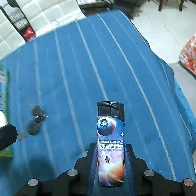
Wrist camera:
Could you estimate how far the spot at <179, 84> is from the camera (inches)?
19.9 in
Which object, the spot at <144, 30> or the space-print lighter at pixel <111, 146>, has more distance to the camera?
The spot at <144, 30>
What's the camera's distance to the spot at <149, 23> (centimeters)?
125.1 cm
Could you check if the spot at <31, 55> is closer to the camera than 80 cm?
Yep
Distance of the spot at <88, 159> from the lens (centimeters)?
9.2 cm
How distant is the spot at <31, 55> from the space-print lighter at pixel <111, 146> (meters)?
0.338 m
